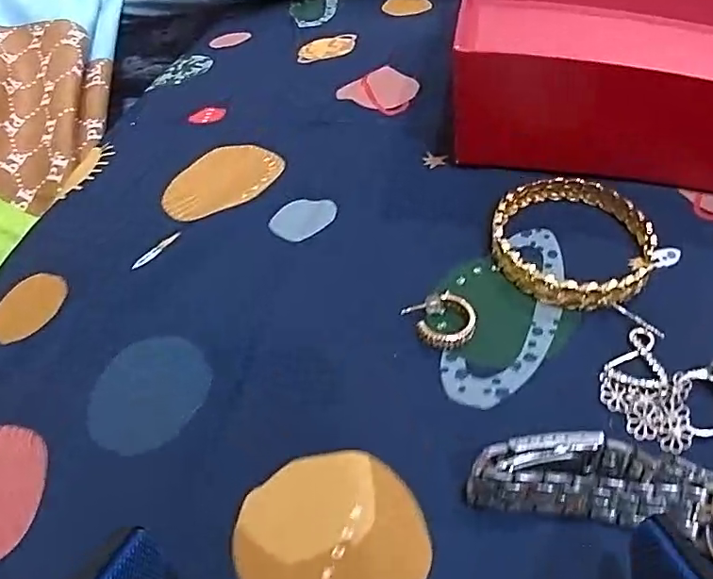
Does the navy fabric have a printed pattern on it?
Yes, it does
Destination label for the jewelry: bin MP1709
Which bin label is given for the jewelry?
The jewelry goes to bin MP1709.
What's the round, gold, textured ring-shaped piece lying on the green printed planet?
A gold bangle or bracelet
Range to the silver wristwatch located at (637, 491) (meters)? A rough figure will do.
About 0.12m from the camera.
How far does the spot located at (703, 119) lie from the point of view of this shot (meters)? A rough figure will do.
It's about 0.18m away.
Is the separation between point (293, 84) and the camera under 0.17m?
No.
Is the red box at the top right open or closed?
Open
